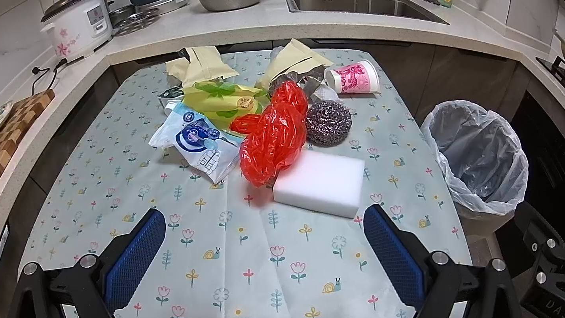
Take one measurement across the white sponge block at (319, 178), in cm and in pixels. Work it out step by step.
Physical span ≈ 7.1 cm
Endpoints: (313, 210), (324, 153)
Span in the image = √((324 - 313)² + (210 - 153)²) = 58 px
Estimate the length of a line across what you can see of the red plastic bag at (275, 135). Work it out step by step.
Physical span ≈ 6.3 cm
Endpoints: (259, 114), (294, 161)
Span in the image = √((294 - 259)² + (161 - 114)²) = 59 px
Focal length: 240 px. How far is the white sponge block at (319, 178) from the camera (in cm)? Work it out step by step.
Distance from the camera = focal length · physical span / span in the image = 240 · 7.1 / 58 = 29.4 cm
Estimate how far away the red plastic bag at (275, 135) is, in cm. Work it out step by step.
Distance from the camera = focal length · physical span / span in the image = 240 · 6.3 / 59 = 25.6 cm
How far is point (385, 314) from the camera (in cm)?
17.2
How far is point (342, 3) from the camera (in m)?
0.93
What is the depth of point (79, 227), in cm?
27.7
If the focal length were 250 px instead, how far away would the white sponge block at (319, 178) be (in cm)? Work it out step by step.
Distance from the camera = focal length · physical span / span in the image = 250 · 7.1 / 58 = 30.6 cm
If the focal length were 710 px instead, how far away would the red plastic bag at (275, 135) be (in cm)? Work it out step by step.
Distance from the camera = focal length · physical span / span in the image = 710 · 6.3 / 59 = 75.8 cm
